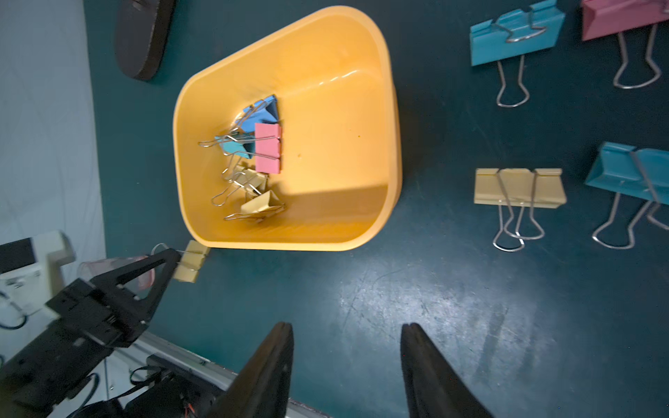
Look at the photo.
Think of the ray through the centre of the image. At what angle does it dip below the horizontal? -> 62 deg
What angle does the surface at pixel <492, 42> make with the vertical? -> 46 deg
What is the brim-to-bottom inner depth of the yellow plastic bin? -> 66 mm
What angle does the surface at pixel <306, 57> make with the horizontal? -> 86 deg
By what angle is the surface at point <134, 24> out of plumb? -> 89 deg
